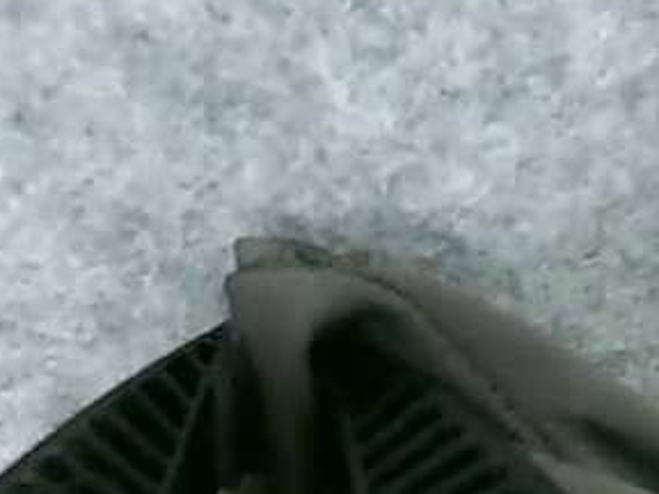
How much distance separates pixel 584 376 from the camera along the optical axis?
0.423ft

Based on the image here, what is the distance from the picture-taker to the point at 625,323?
128 millimetres

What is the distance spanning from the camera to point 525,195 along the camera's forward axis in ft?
0.398

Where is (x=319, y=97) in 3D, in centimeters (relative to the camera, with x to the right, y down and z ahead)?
(-0.1, -1.7, 11.6)

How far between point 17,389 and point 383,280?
0.046 meters

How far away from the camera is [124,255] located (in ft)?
0.398

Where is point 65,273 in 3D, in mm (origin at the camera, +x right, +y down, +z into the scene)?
(-31, 3, 122)

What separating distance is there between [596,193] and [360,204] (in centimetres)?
2.7

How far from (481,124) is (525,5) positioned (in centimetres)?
1.4

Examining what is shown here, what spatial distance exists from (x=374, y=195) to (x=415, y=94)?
0.013 m

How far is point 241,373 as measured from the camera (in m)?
0.120

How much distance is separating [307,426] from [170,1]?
0.051 meters

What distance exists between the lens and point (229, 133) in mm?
117

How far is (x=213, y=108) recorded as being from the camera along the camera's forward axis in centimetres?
11.6

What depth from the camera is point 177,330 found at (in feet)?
0.408

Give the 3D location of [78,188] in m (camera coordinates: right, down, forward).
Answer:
(-0.029, -0.007, 0.118)

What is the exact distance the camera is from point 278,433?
12.4 cm

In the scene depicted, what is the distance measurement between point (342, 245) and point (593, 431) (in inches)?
1.54
